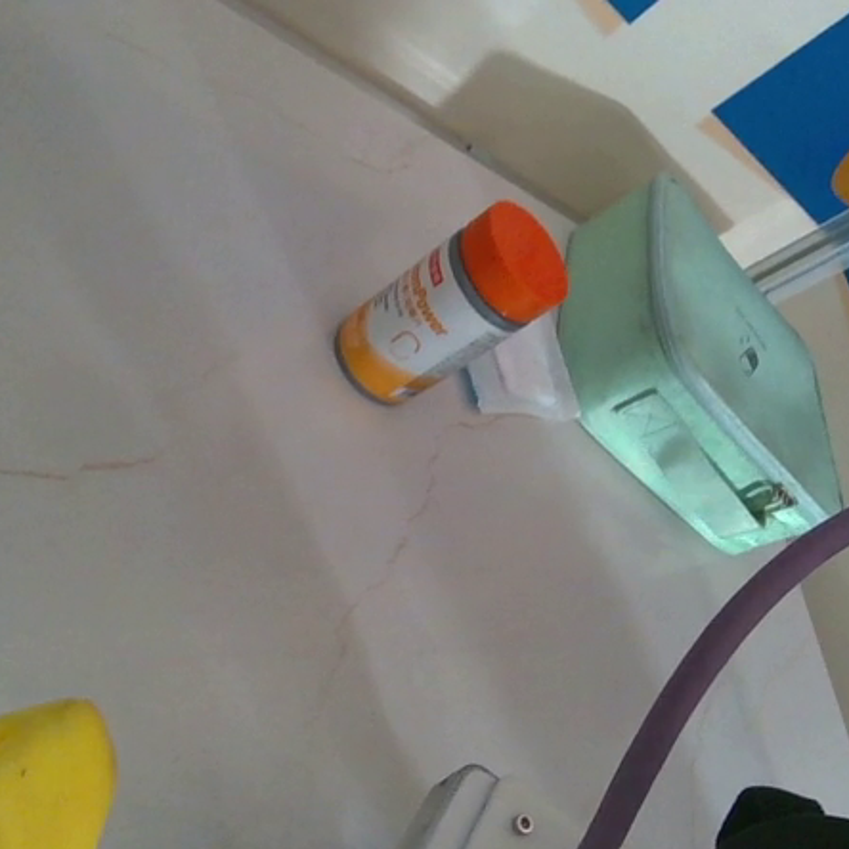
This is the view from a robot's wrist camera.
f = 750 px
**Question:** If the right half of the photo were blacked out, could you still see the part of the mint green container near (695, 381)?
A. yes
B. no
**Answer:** B

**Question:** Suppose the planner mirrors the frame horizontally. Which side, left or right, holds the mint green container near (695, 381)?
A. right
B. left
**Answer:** B

